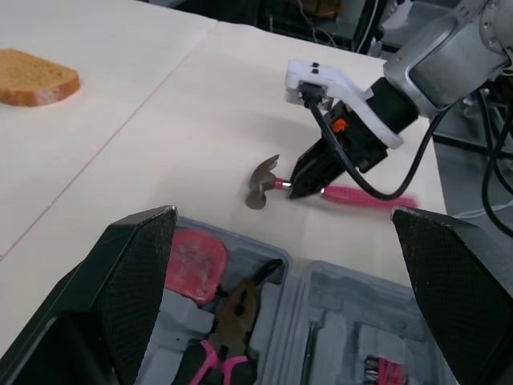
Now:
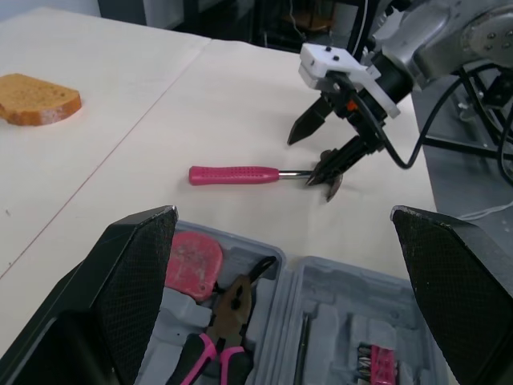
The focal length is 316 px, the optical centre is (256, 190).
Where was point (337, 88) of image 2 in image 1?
moved
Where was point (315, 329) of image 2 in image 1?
[321, 339]
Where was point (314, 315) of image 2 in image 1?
[321, 324]
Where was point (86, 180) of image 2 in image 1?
[83, 168]
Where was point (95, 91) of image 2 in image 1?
[95, 72]
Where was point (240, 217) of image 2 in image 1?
[244, 215]
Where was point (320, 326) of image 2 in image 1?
[326, 336]
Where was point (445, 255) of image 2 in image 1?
on the gripper
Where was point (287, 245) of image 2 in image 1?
[293, 246]
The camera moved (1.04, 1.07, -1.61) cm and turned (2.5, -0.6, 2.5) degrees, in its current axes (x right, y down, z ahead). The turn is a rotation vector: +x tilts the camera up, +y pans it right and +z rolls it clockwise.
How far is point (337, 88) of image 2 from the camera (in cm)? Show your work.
In image 1: it moved, so can't triangulate
Depth by eye ≈ 28.0 cm
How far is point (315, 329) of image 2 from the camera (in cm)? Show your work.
In image 1: (321, 339)
Lens distortion: small
Corrected for the turn = (321, 339) rotated by (-2.5, 0.6, -2.5) degrees = (333, 353)
Shift in y = 353 - 329 = 24 px
Pixels from centre = 353 - 190 = 163 px
Depth = (focal length · move down - pixels from centre · move ahead) / shift = (316 · 1.07 - 163 · (-1.61)) / 24 = (338.12 - (-262.43)) / 24 = 600.55 / 24 = 25.0 cm
